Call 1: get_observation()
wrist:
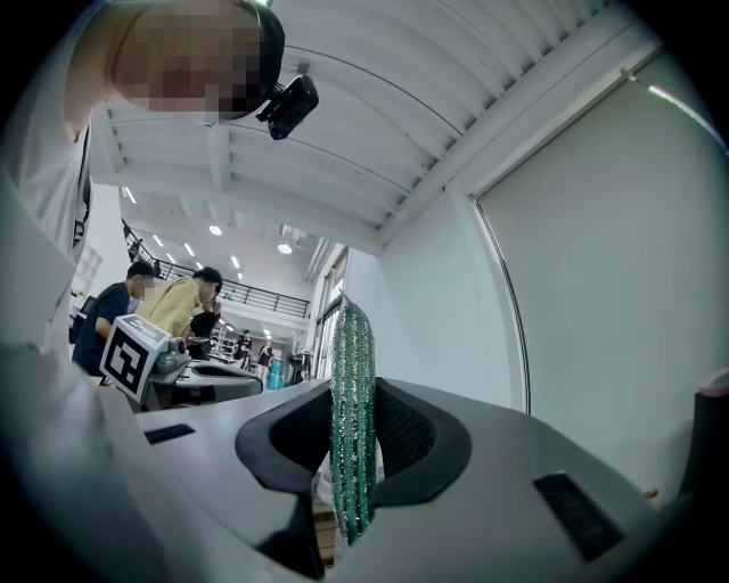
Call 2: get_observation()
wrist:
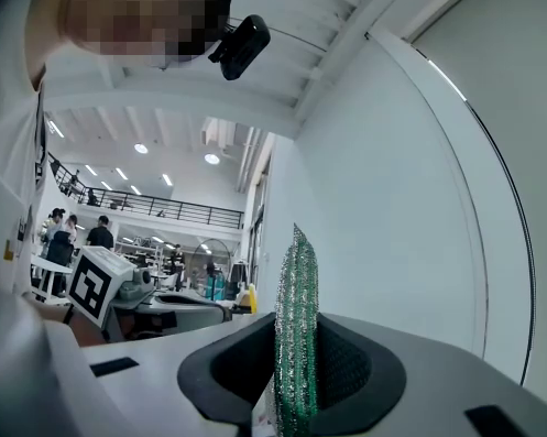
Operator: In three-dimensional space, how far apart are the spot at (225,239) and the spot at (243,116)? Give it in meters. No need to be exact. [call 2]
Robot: about 4.8 m
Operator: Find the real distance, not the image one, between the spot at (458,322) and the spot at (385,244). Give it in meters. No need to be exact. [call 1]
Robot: about 1.3 m
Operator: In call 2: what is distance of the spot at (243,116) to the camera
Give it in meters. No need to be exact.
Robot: about 1.4 m
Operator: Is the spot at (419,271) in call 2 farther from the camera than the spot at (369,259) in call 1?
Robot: no
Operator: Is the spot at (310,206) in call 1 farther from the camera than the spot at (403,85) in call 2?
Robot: yes
